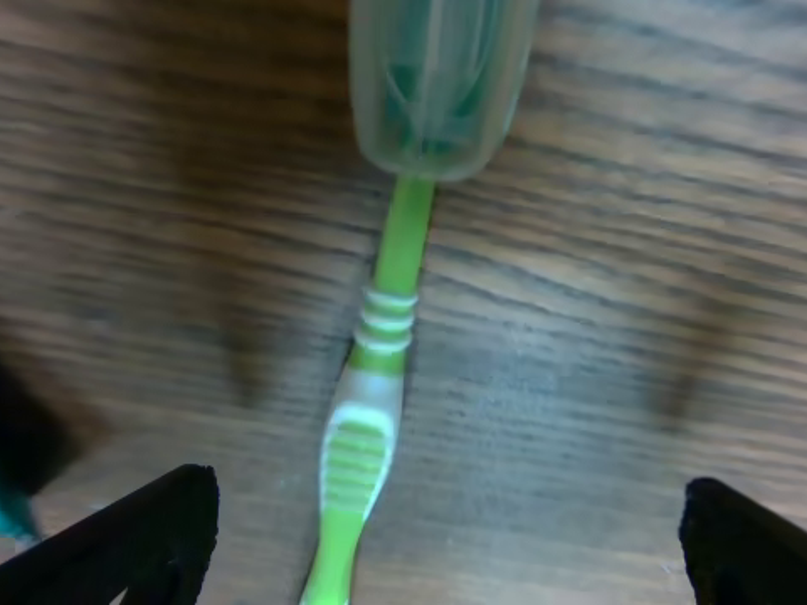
**The gripper must shift which way to line up with the toothbrush at (370, 419), left or right?
a) right
b) left**
b)

**wrist view, fingers at the toothbrush at (370, 419), up or down?
a) up
b) down**
a)

**what is distance of the toothbrush at (370, 419) to the camera
a) 0.190 metres
b) 0.090 metres**
b)

